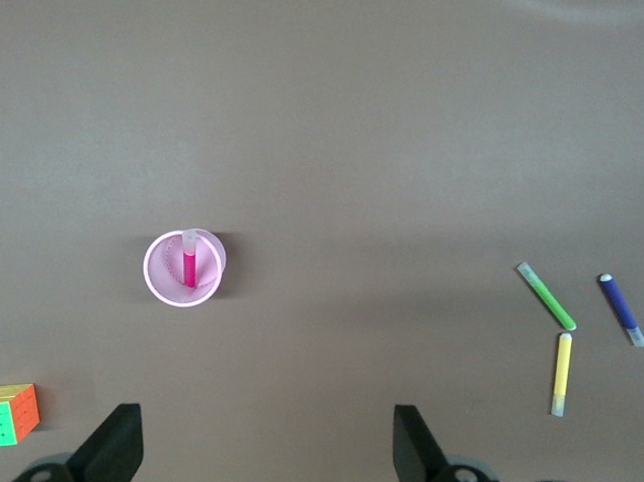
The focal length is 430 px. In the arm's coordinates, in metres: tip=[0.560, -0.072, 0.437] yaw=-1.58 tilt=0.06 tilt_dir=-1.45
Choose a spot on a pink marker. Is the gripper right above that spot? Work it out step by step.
Pink marker: pixel (190, 265)
Where the gripper would land: (270, 288)
Gap right in the picture ≈ -0.097 m
Gap up in the picture ≈ 0.040 m
Picture right, in the arm's axes = (cos(yaw), sin(yaw)) = (cos(-1.58), sin(-1.58)) = (-0.009, -1.000)
Picture up, in the arm's axes = (-sin(yaw), cos(yaw)) = (1.000, -0.009)
Move = gap right × picture right + gap up × picture up = -0.097 × (-0.009, -1.000) + 0.040 × (1.000, -0.009) = (0.041, 0.097) m
Target = tip + move = (0.560, -0.072) + (0.041, 0.097) = (0.601, 0.025) m
Distance to move = √(0.041² + 0.097²) = 0.105 m
Lined up (within 0.02 m)? 0.105 ≥ 0.02, so no
